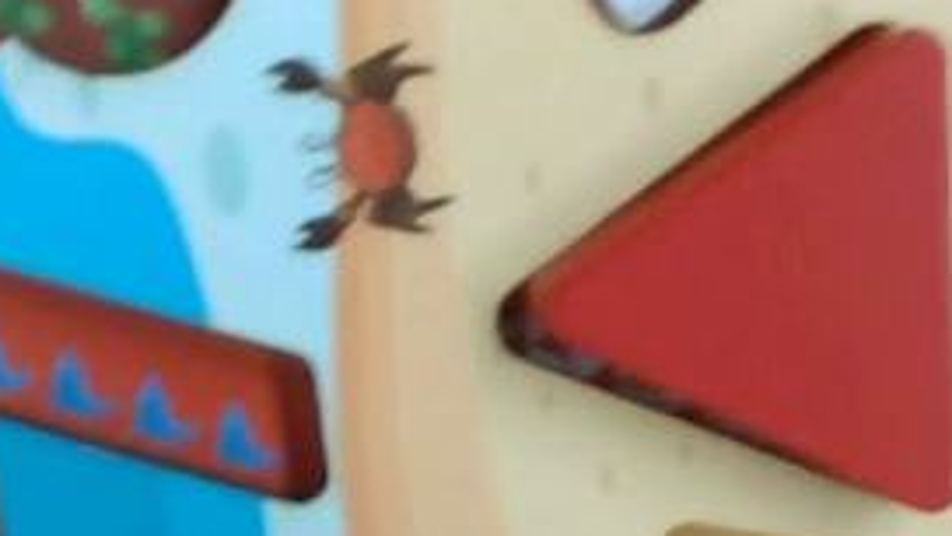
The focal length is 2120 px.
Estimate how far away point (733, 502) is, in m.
0.161
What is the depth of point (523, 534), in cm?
16.2
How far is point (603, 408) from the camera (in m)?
0.160
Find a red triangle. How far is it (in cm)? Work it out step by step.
Location: (771, 292)
Endpoints: (525, 283), (948, 268)
Apparent size = sqrt((948 - 525)^2 + (283 - 268)^2) = 423 px
Actual size ≈ 2.9 cm
Depth = focal length * actual size / apparent size = 2120 * 2.9 / 423 = 14.5 cm
